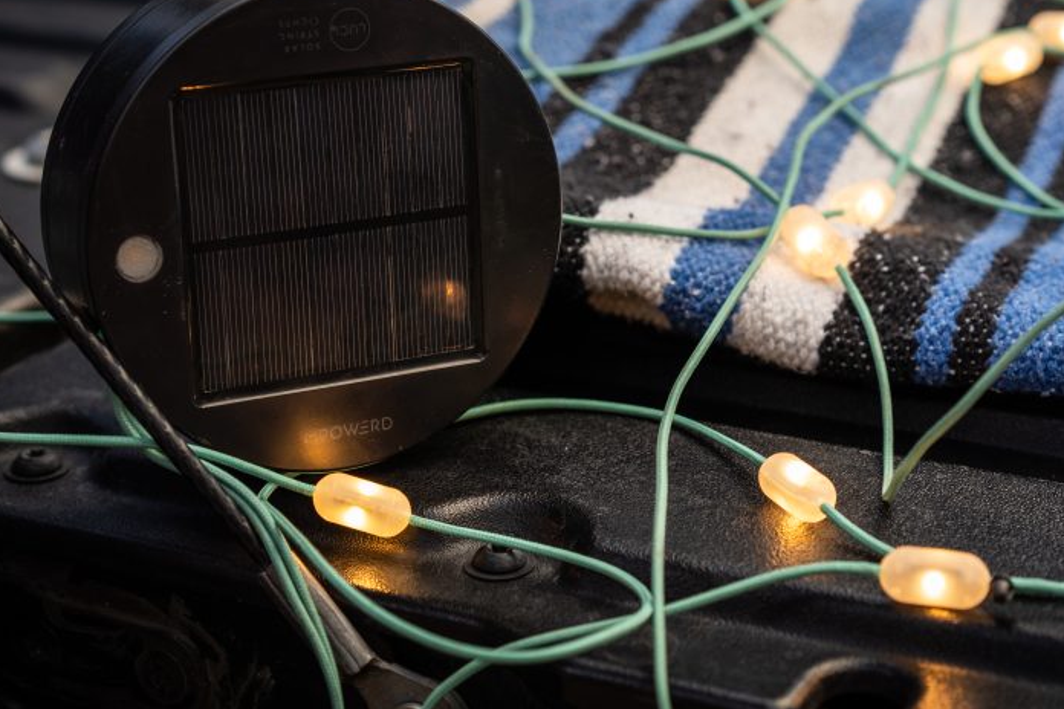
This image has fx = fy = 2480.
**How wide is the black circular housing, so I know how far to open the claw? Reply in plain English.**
About 4.9 inches.

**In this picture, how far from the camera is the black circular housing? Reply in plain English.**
Maybe 24.0 inches.

